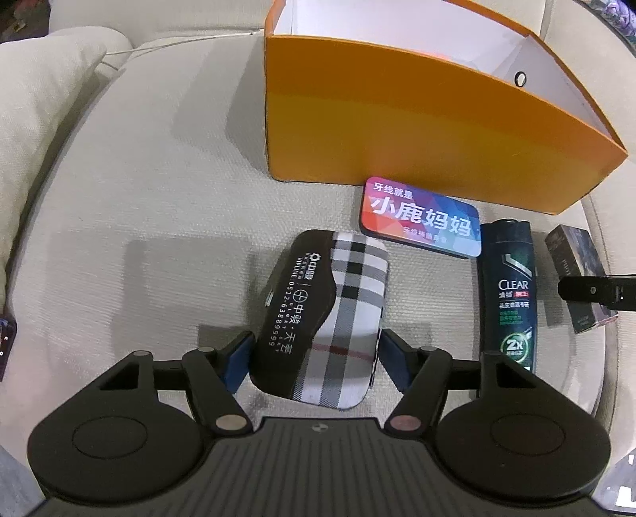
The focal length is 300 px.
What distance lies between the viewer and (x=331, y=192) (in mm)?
204

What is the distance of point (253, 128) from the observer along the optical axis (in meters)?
0.22

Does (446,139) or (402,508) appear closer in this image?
(402,508)

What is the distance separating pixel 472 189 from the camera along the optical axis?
0.20m

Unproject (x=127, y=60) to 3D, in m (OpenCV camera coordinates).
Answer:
(-0.269, -0.286, 0.263)

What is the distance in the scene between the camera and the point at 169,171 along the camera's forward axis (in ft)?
0.65

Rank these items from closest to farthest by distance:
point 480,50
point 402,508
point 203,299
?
point 402,508 < point 203,299 < point 480,50

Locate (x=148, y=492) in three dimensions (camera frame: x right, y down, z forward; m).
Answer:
(-0.031, 0.040, 0.035)

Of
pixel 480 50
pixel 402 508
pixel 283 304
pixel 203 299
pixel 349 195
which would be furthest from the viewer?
pixel 480 50

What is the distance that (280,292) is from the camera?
0.15 metres

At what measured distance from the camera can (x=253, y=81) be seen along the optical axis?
0.809ft

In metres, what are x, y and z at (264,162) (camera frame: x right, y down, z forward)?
(-0.043, -0.079, 0.209)

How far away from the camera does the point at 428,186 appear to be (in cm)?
20.2

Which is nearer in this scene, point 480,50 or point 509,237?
point 509,237

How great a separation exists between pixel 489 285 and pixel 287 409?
152 millimetres

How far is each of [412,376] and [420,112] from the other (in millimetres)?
124

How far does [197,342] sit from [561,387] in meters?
0.29

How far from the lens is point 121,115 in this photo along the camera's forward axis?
0.22 metres

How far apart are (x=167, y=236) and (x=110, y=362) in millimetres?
93

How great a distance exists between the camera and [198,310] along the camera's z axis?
0.17m

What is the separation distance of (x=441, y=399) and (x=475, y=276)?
0.15m

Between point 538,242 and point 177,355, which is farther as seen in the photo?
point 538,242

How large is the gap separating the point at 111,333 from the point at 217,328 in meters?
0.07
